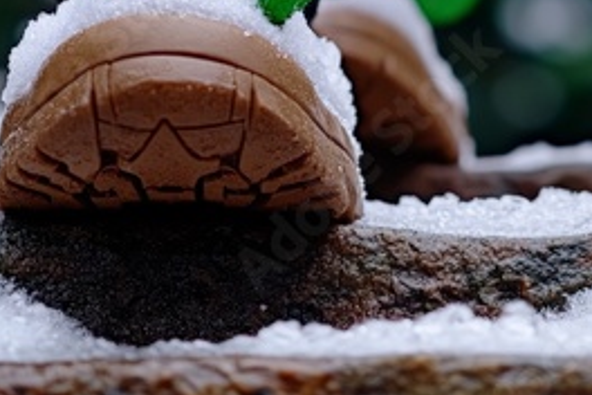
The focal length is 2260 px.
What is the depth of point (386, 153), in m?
1.044
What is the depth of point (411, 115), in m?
1.020
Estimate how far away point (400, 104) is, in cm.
100.1
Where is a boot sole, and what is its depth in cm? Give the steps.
Location: (173, 124)
Edge pixels: (7, 115), (344, 133)
Size in pixels = √((344 - 7)² + (133 - 115)²) = 337 px
Real size ≈ 10.4 cm
Depth = focal length · real size / size in pixels = 2260 · 10.4 / 337 = 69.7 cm
